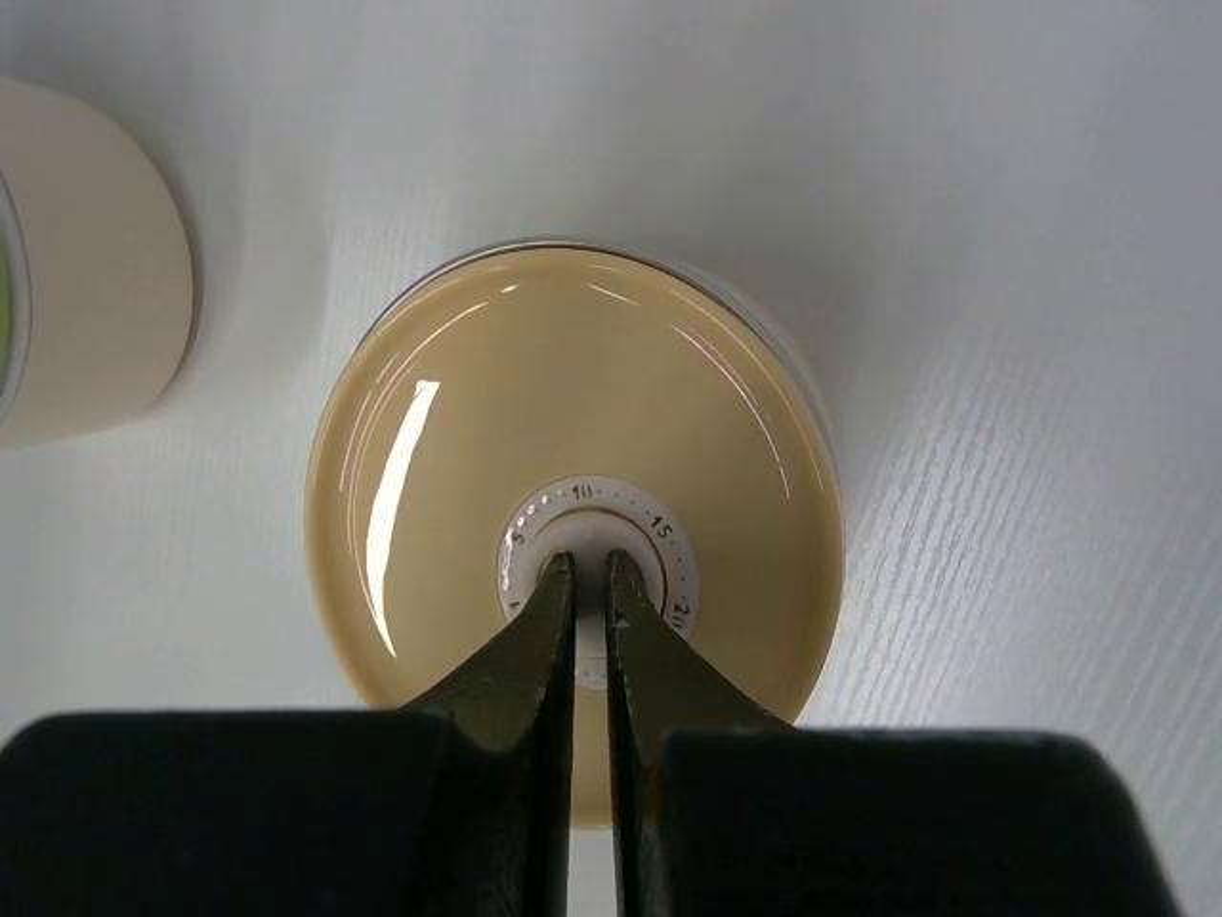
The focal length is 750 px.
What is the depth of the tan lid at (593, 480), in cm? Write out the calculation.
Real size ~ 10.8 cm
Edges: (311, 471), (836, 488)
Size in the image = sqrt((836 - 311)**2 + (488 - 471)**2) = 525 px
Distance from the camera = focal length * real size / size in the image = 750 * 10.8 / 525 = 15.4 cm
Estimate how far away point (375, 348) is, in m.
0.149
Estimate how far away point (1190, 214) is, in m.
0.166
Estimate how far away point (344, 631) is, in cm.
16.5
